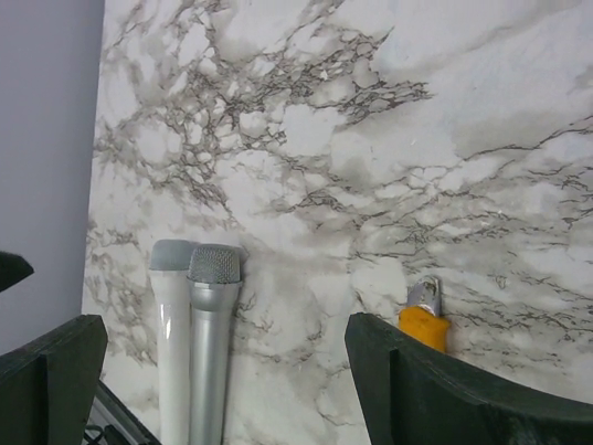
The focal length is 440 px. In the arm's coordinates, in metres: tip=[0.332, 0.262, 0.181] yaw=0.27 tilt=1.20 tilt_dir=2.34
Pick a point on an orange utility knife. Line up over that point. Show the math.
Orange utility knife: at (422, 322)
Going straight down, the gripper lands at: (450, 313)
Gap right in the image ≈ -0.010 m
Gap up in the image ≈ -0.006 m
Image right, in the arm's axes = (cos(yaw), sin(yaw)) = (cos(0.27), sin(0.27)) = (0.964, 0.267)
Image up, in the arm's axes = (-sin(yaw), cos(yaw)) = (-0.267, 0.964)
Move = gap right * image right + gap up * image up = -0.010 * (0.964, 0.267) + (-0.006) * (-0.267, 0.964) = (-0.008, -0.008) m
New position = tip + move = (0.332, 0.262) + (-0.008, -0.008) = (0.324, 0.254) m
Distance to move = sqrt((-0.008)^2 + (-0.008)^2) = 0.011 m
Lined up before the move (within 0.02 m)? 0.011 < 0.02, so yes
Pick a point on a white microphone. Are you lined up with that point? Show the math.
White microphone: at (169, 262)
Going straight down, the gripper lands at: (450, 313)
Gap right in the image ≈ -0.249 m
Gap up in the image ≈ 0.047 m
Image right, in the arm's axes = (cos(yaw), sin(yaw)) = (cos(0.27), sin(0.27)) = (0.964, 0.267)
Image up, in the arm's axes = (-sin(yaw), cos(yaw)) = (-0.267, 0.964)
Move = gap right * image right + gap up * image up = -0.249 * (0.964, 0.267) + 0.047 * (-0.267, 0.964) = (-0.253, -0.021) m
New position = tip + move = (0.332, 0.262) + (-0.253, -0.021) = (0.079, 0.241) m
Distance to move = sqrt((-0.253)^2 + (-0.021)^2) = 0.254 m
Lined up (within 0.02 m)? 0.254 >= 0.02, so no
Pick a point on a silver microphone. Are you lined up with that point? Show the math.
Silver microphone: at (213, 273)
Going straight down, the gripper lands at: (450, 313)
Gap right in the image ≈ -0.181 m
Gap up in the image ≈ 0.033 m
Image right, in the arm's axes = (cos(yaw), sin(yaw)) = (cos(0.27), sin(0.27)) = (0.964, 0.267)
Image up, in the arm's axes = (-sin(yaw), cos(yaw)) = (-0.267, 0.964)
Move = gap right * image right + gap up * image up = -0.181 * (0.964, 0.267) + 0.033 * (-0.267, 0.964) = (-0.183, -0.017) m
New position = tip + move = (0.332, 0.262) + (-0.183, -0.017) = (0.149, 0.245) m
Distance to move = sqrt((-0.183)^2 + (-0.017)^2) = 0.184 m
Lined up (within 0.02 m)? 0.184 >= 0.02, so no
